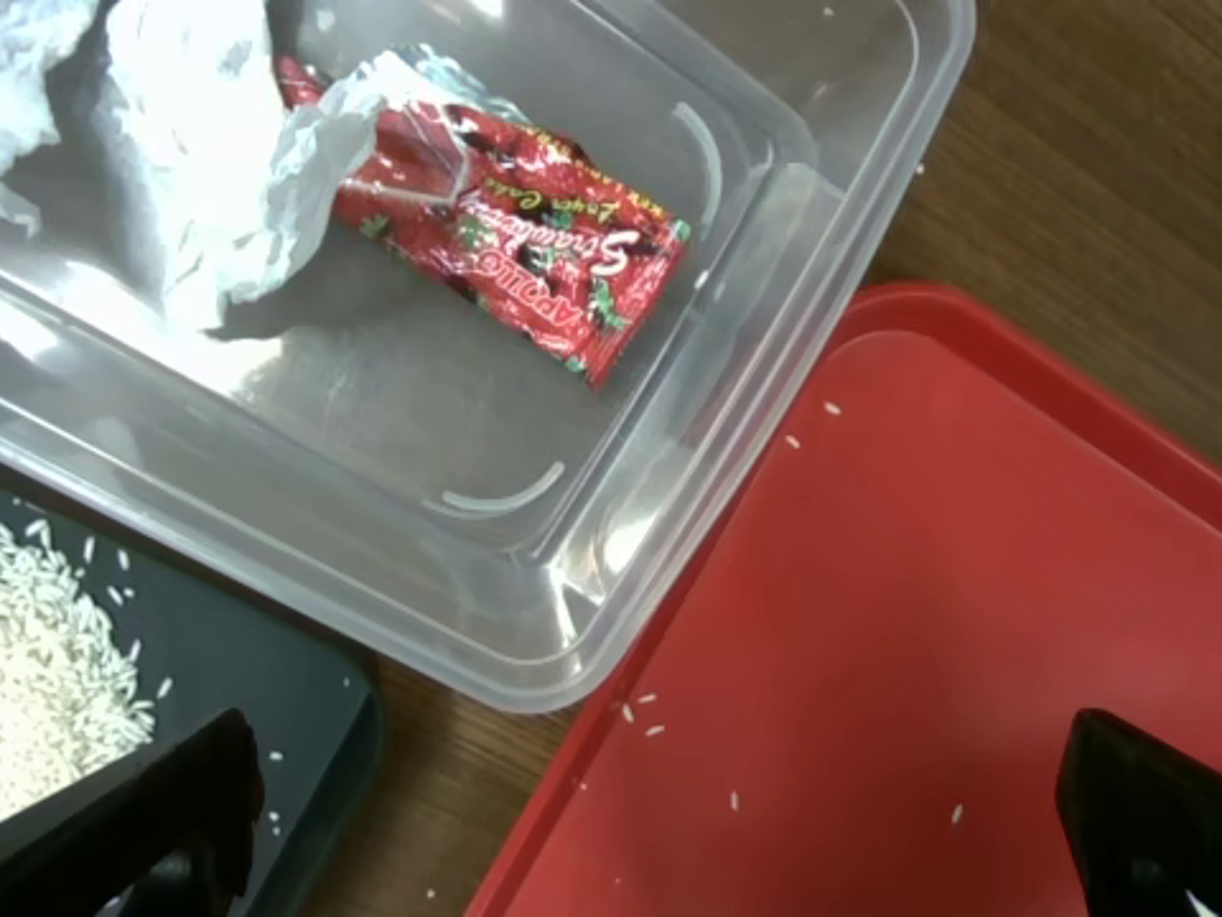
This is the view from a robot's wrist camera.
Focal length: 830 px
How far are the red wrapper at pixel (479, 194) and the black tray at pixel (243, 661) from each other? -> 157 mm
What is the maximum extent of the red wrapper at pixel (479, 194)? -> 90 mm
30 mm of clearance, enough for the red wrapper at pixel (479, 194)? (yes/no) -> No
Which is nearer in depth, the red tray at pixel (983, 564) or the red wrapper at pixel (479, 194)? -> The red wrapper
